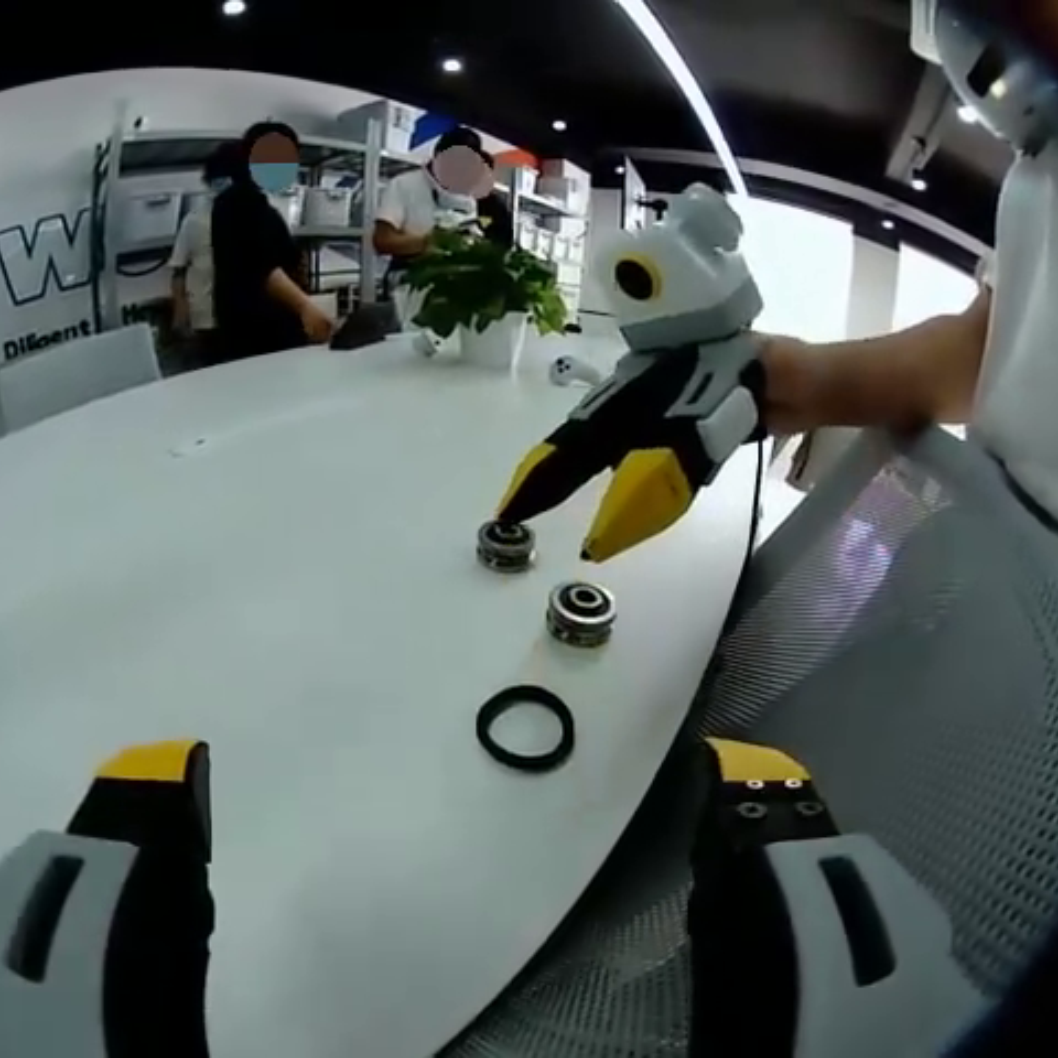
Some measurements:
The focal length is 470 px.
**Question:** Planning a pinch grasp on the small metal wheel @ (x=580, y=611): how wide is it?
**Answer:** Around 4.0 centimeters

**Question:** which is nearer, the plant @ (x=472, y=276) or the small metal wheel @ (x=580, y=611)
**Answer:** The small metal wheel

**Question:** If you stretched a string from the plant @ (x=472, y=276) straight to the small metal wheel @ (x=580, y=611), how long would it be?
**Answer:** Around 79.2 centimeters

